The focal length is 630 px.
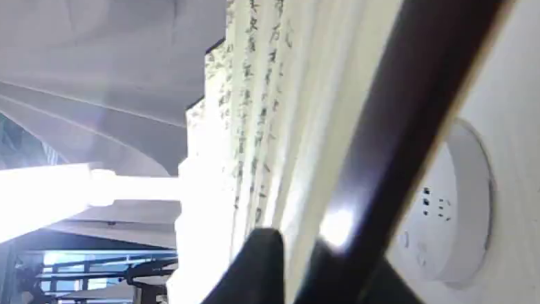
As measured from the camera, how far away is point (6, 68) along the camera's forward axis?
6.384 feet

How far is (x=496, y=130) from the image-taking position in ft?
1.608

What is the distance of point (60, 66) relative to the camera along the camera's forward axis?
6.307 feet

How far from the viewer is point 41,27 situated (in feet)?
5.726

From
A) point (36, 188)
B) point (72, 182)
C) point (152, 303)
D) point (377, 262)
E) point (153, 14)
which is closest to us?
point (377, 262)

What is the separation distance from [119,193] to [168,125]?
170.8 cm

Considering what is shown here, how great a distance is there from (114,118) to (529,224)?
6.212 ft

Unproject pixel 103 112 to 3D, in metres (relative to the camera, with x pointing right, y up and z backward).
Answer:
(-0.556, 0.132, -2.155)

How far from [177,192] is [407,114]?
1.577 feet

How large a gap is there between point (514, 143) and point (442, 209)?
8.5 cm

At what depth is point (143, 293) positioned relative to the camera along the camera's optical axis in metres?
3.367

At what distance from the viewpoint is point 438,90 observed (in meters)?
0.068

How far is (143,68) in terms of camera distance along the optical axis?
1.917 metres

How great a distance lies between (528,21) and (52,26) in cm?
152.3

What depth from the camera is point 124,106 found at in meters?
2.113

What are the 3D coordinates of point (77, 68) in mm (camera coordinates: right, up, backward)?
(-575, 253, -1927)

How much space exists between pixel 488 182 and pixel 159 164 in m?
2.025

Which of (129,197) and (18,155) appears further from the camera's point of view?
(18,155)

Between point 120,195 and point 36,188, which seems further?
point 120,195

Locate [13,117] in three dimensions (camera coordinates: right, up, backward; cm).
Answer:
(-86.1, 11.7, -218.9)

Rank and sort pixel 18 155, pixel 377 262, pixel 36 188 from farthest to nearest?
pixel 18 155 > pixel 36 188 > pixel 377 262

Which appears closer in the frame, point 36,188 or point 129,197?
point 36,188

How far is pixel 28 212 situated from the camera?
396 mm
